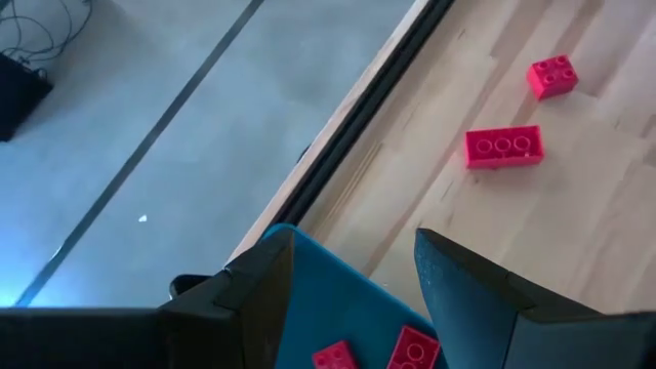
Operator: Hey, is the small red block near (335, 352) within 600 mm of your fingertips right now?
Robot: yep
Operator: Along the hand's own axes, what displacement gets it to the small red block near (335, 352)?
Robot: left: 6 mm, down: 189 mm, forward: 136 mm
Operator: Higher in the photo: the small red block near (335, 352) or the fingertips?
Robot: the fingertips
